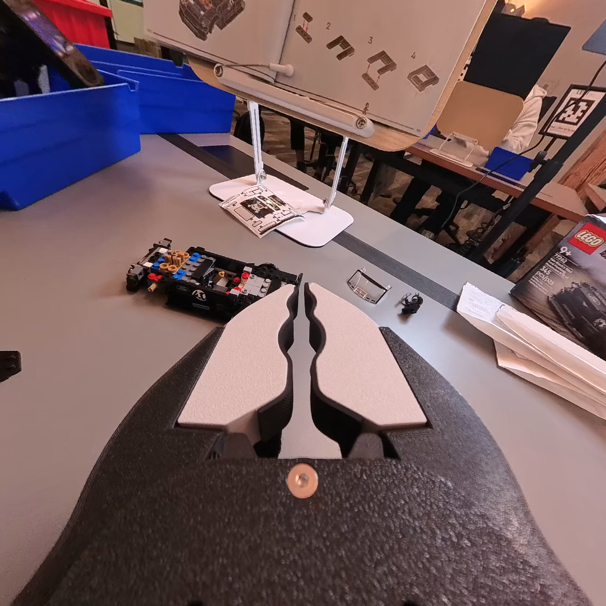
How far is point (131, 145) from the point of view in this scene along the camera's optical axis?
0.44 metres

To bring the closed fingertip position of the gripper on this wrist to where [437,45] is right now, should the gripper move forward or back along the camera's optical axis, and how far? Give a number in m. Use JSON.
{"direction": "forward", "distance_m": 0.112}

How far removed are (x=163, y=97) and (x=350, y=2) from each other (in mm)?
433

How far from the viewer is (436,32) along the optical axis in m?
0.25

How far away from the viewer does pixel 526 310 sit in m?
0.40

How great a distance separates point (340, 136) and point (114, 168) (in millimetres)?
1731

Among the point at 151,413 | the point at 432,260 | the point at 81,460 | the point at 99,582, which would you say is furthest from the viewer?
the point at 432,260

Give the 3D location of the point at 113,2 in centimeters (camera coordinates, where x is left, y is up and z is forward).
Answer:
(289.5, 458.7, 388.3)

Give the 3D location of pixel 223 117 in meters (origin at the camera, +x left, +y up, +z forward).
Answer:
(0.203, 0.472, 0.647)

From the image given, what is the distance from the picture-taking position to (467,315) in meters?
0.31

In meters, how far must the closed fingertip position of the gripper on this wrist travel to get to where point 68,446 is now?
0.17

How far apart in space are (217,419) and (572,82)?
20.375 feet

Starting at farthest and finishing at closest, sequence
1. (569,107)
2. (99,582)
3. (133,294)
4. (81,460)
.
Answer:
(569,107), (133,294), (81,460), (99,582)

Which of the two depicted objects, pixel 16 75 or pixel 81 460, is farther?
pixel 16 75

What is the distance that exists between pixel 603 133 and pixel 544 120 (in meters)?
0.61

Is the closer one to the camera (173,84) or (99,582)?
(99,582)

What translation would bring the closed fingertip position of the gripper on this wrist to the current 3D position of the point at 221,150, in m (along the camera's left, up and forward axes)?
(0.186, 0.342, 0.438)

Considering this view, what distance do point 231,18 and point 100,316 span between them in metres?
0.35

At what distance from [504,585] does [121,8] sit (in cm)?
674.6

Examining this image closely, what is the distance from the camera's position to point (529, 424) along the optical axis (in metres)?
0.25

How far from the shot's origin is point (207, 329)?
236 mm

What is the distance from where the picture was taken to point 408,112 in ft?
0.93

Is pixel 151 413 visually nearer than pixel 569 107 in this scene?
Yes

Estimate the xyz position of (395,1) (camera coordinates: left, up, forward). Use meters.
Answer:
(-0.092, 0.299, 0.252)

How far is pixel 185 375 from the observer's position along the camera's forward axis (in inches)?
3.00

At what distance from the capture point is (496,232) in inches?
24.25

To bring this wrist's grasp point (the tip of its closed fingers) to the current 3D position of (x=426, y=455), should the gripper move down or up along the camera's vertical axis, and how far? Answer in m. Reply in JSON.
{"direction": "down", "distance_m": 0.043}
